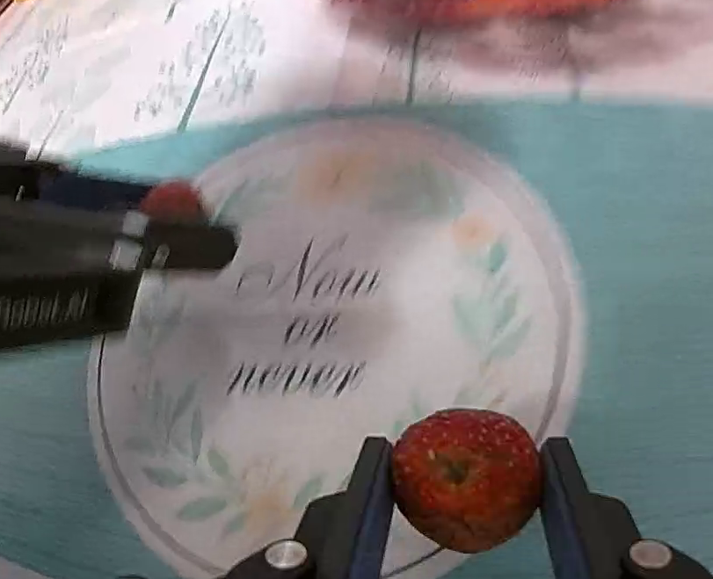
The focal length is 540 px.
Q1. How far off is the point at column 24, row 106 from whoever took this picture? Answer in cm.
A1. 36.0cm

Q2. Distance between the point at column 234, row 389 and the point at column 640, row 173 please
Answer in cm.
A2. 18.5cm

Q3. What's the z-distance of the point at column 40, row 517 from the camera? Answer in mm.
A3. 191mm

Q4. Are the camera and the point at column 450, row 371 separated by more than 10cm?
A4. Yes

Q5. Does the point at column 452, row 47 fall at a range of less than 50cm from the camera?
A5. Yes

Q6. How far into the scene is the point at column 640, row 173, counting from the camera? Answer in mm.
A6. 198mm

